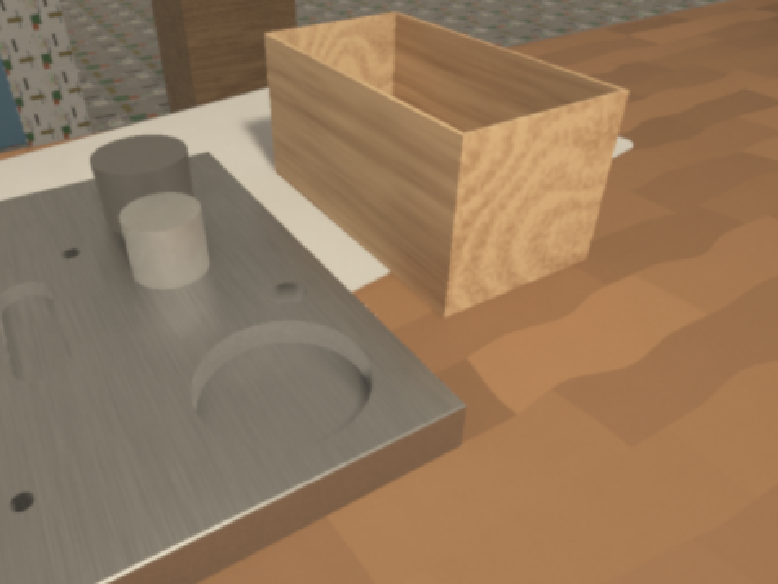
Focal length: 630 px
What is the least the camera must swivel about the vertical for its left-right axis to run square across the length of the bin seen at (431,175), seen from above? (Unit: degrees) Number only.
36
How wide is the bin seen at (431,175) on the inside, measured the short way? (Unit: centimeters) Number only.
7.2
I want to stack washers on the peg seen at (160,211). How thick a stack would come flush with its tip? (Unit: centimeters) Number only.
2.4
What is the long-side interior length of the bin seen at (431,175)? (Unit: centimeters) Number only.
14.1
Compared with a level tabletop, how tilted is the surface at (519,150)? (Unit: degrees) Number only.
90
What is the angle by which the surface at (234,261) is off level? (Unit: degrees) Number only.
0
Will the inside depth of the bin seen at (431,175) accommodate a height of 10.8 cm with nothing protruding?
no
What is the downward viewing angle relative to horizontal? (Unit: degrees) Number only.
37
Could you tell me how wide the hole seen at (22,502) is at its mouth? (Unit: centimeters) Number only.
0.6
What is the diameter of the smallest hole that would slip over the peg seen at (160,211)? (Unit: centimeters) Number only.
2.8
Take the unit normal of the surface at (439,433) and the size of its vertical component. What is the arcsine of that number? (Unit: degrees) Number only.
0
